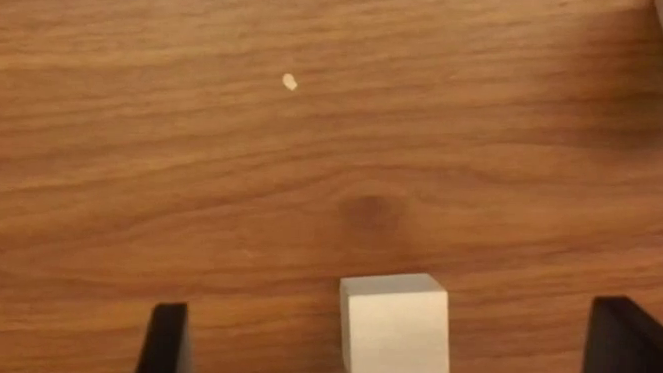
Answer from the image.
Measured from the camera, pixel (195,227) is 0.260 m away.
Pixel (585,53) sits 0.265 m from the camera.
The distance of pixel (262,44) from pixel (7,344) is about 0.143 m.
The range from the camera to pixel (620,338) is 0.150 m.
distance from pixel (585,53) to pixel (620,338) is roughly 0.140 m
